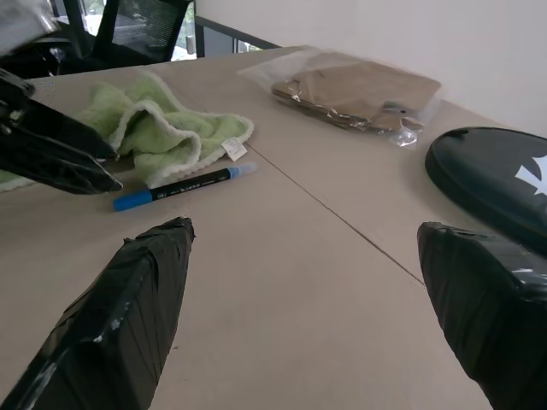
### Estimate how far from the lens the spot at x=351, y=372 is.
~7.8 in

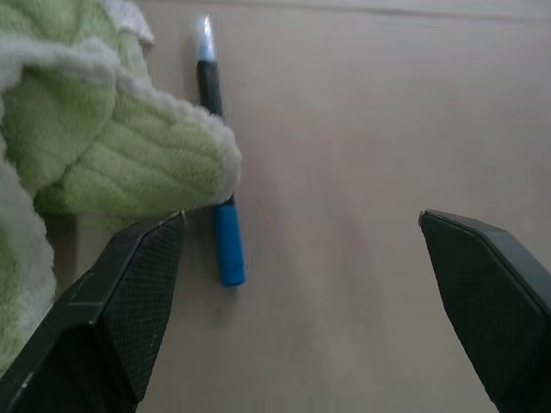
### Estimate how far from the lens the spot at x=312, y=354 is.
~5.1 in

